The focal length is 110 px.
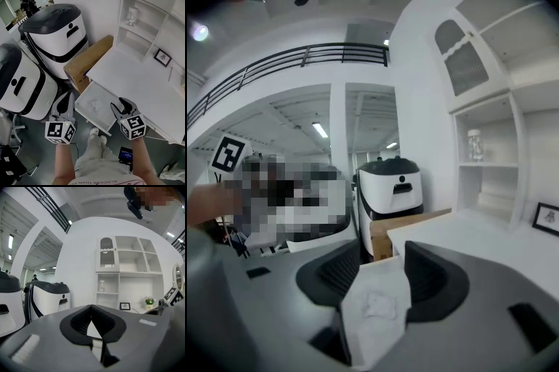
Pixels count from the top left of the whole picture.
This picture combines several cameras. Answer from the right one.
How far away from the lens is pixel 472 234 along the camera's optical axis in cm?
28.2

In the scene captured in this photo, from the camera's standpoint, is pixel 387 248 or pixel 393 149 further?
pixel 393 149

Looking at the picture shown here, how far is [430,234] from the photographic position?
0.347 metres

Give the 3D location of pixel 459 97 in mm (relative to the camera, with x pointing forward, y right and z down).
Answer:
(308, 364, -387)

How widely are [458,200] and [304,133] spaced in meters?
4.502

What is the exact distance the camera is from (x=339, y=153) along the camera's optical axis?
1411 mm

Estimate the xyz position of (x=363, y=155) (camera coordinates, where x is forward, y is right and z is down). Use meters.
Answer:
(6.166, -0.577, -1.773)

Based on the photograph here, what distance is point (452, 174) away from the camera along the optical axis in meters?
0.682

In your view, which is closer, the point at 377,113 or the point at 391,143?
the point at 377,113

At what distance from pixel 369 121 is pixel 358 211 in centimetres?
314.1

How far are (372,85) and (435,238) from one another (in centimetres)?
209.1

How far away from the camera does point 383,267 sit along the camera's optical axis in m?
0.393

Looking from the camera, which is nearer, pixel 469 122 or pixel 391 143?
pixel 469 122

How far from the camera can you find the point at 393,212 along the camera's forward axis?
805 mm

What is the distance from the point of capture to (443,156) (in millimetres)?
745

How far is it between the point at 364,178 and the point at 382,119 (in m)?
2.979

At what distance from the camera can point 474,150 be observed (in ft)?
1.134
